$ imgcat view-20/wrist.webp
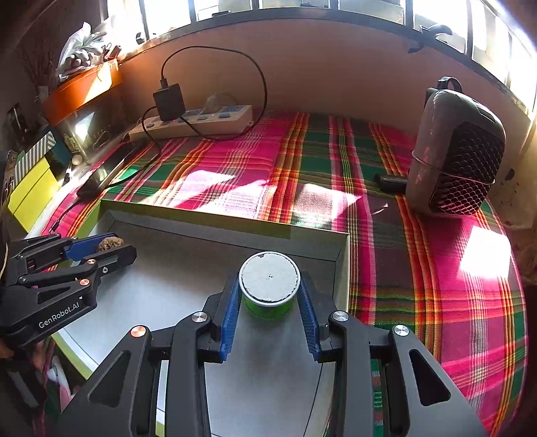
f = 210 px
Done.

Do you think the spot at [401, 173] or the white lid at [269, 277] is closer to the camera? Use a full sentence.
Of the spot at [401, 173] and the white lid at [269, 277], the one in front from the camera's view is the white lid at [269, 277].
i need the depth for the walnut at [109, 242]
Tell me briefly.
The camera depth at the walnut at [109, 242] is 14.4 cm.
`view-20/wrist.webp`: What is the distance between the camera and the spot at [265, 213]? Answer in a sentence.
The distance between the camera and the spot at [265, 213] comes out to 18.9 cm.
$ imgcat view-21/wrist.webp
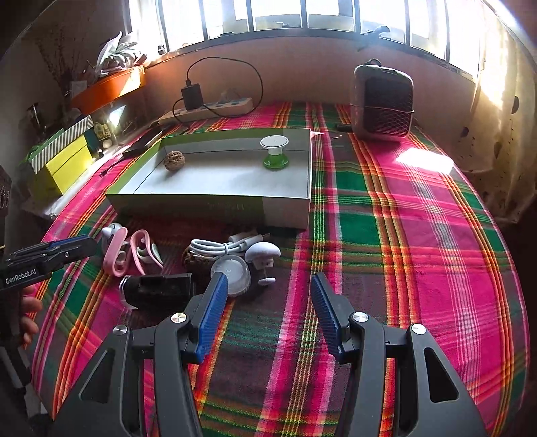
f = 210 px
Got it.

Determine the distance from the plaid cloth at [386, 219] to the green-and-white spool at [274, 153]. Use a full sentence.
In the real scene, the plaid cloth at [386, 219] and the green-and-white spool at [274, 153] are separated by 14.8 cm, point to point.
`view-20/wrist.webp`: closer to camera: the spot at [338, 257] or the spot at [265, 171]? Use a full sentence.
Of the spot at [265, 171] and the spot at [338, 257], the one nearer the lens is the spot at [338, 257].
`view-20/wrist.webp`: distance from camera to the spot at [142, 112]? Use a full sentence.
The spot at [142, 112] has a depth from the camera of 42.4 cm.
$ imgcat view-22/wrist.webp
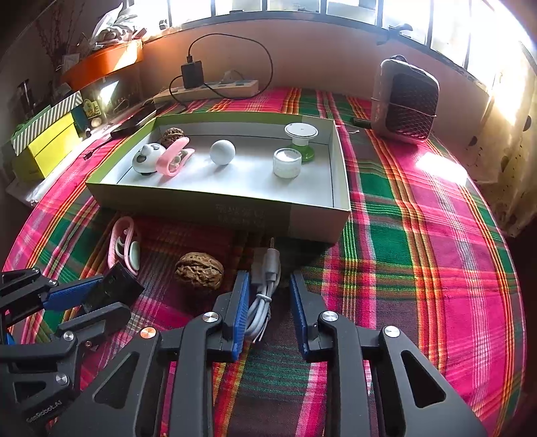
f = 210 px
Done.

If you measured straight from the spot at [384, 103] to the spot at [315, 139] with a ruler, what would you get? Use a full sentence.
The direct distance between the spot at [384, 103] and the spot at [315, 139] works out to 13.0 cm.
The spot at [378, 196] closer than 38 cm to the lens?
yes
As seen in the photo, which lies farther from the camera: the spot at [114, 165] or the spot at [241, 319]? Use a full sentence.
Looking at the spot at [114, 165] and the spot at [241, 319], the one further back is the spot at [114, 165].
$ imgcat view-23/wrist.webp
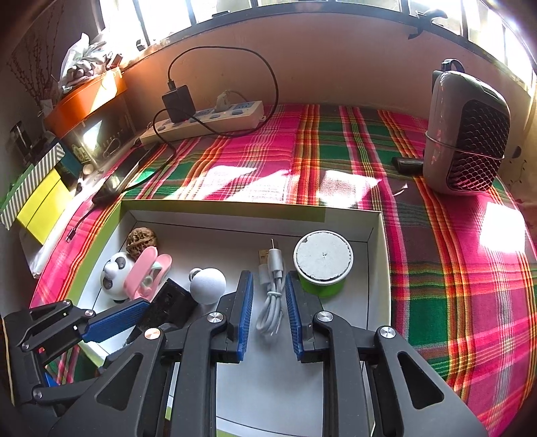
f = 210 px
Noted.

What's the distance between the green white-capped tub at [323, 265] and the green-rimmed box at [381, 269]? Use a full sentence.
The straight-line distance between the green white-capped tub at [323, 265] and the green-rimmed box at [381, 269] is 3.6 cm.
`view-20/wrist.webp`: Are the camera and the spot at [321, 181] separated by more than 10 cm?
yes
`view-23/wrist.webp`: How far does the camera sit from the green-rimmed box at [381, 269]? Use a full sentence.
In camera coordinates, the green-rimmed box at [381, 269] has a depth of 10.6 cm.
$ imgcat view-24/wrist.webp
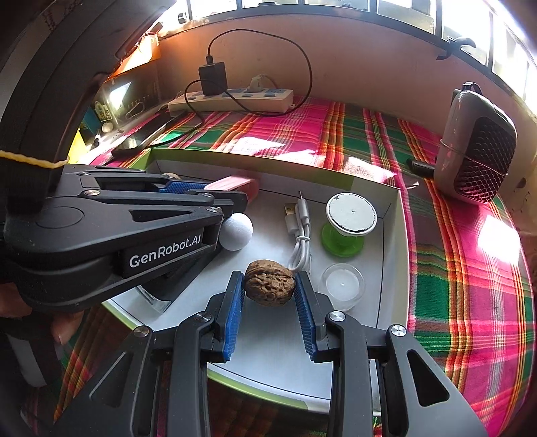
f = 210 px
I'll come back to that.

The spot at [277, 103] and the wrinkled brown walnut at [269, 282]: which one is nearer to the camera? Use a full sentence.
Comparing how far the spot at [277, 103] and the wrinkled brown walnut at [269, 282] are from the camera, the nearer is the wrinkled brown walnut at [269, 282].
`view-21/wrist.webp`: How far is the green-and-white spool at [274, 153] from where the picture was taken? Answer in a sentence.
The distance between the camera and the green-and-white spool at [274, 153] comes out to 24.0 cm.
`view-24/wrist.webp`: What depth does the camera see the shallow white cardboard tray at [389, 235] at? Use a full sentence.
Looking through the camera, the shallow white cardboard tray at [389, 235] is about 13.4 cm away.
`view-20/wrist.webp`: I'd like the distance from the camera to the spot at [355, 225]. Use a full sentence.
From where the picture was taken, the spot at [355, 225] is about 17.5 cm away.
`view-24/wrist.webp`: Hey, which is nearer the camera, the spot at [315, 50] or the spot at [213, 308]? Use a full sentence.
Between the spot at [213, 308] and the spot at [315, 50], the nearer to the camera turns out to be the spot at [213, 308].
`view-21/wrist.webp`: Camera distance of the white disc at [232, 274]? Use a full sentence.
The photo places the white disc at [232, 274] at a depth of 14.0 cm.
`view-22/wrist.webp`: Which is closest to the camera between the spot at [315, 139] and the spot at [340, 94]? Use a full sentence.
Of the spot at [340, 94] and the spot at [315, 139], the one nearer the lens is the spot at [315, 139].
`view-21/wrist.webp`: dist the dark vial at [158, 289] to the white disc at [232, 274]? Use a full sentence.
The dark vial at [158, 289] and the white disc at [232, 274] are 5.6 cm apart.
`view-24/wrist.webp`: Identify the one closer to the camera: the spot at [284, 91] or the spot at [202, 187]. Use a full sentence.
Depth-wise, of the spot at [284, 91] and the spot at [202, 187], the nearer is the spot at [202, 187].
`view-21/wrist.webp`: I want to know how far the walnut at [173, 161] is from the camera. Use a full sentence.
The range from the camera to the walnut at [173, 161] is 25.7 cm.
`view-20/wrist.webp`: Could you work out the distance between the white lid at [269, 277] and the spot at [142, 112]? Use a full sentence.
The distance of the white lid at [269, 277] from the spot at [142, 112] is about 56.9 cm.
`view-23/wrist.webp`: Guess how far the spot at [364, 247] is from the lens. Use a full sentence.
The photo places the spot at [364, 247] at a depth of 14.3 cm.
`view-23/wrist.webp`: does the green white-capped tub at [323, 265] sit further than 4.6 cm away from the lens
yes
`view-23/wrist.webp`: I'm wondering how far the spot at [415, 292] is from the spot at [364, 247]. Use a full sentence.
The distance from the spot at [364, 247] to the spot at [415, 292] is 5.3 cm.
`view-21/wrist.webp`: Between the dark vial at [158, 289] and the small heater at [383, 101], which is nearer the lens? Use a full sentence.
Between the small heater at [383, 101] and the dark vial at [158, 289], the one closer to the camera is the dark vial.
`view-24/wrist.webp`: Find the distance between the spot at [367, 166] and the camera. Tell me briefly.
The spot at [367, 166] is at a depth of 20.7 cm.
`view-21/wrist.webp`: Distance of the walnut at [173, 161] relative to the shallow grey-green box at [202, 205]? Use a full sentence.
The distance of the shallow grey-green box at [202, 205] from the walnut at [173, 161] is about 12.5 cm.
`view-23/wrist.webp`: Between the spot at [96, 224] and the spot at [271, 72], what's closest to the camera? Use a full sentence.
Of the spot at [96, 224] and the spot at [271, 72], the lower depth value goes to the spot at [96, 224].
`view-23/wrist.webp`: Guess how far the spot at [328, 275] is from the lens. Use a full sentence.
From where the picture was taken, the spot at [328, 275] is about 10.4 cm away.
